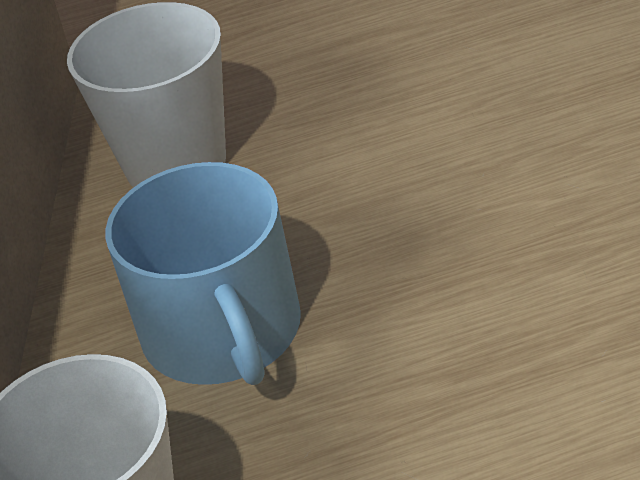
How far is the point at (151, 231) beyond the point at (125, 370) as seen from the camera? 127 mm
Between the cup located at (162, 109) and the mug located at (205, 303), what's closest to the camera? the mug
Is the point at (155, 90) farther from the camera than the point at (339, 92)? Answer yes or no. no
